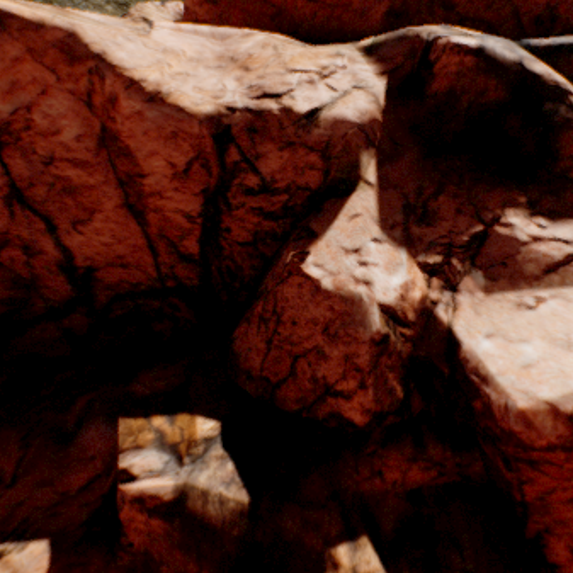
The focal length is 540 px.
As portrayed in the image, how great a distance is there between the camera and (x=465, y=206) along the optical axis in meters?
16.0

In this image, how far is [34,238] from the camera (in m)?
18.4

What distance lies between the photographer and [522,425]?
11.3m

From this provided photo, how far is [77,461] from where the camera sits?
48.6 ft

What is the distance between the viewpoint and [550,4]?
2013cm

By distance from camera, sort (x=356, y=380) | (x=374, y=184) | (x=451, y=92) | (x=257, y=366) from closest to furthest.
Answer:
(x=356, y=380) < (x=257, y=366) < (x=374, y=184) < (x=451, y=92)

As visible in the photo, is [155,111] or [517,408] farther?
[155,111]

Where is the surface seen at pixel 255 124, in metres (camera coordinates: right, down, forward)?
(-0.93, -5.13, 16.70)

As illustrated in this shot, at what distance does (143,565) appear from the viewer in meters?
13.4

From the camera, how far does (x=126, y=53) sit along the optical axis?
16776mm

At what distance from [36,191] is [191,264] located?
540cm

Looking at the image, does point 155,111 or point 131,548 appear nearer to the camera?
point 131,548

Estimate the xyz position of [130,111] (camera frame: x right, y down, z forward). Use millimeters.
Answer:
(-4582, -5253, 16014)

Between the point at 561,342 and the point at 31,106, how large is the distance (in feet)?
54.6

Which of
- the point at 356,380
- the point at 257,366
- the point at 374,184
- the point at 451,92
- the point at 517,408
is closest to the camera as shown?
the point at 517,408

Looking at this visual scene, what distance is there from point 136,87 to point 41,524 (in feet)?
37.9

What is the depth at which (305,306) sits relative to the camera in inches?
558

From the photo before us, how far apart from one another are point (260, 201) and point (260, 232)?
3.09 feet

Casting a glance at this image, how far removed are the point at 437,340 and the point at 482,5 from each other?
1555cm

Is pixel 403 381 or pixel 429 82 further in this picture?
pixel 429 82

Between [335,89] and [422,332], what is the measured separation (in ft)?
28.3

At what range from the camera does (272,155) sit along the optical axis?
16573mm

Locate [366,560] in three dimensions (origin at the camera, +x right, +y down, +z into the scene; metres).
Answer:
(1.79, 5.75, 12.50)
